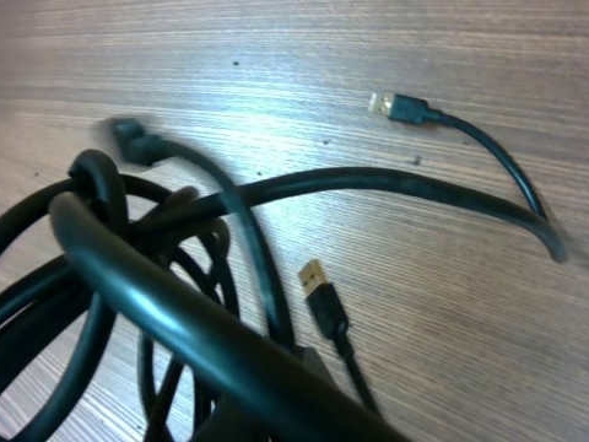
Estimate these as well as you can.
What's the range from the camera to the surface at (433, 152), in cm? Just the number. 24.0
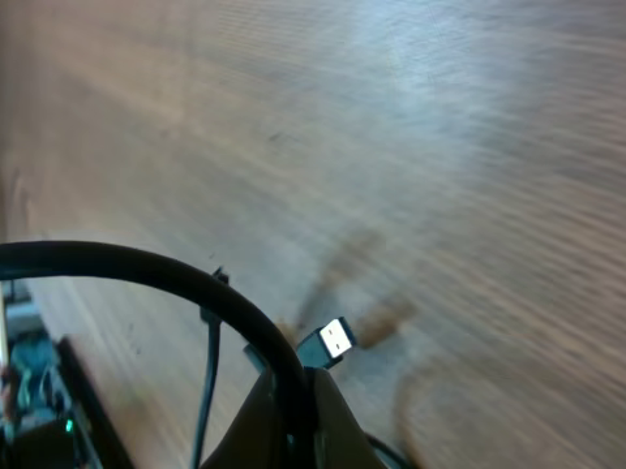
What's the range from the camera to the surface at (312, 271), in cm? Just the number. 19.3
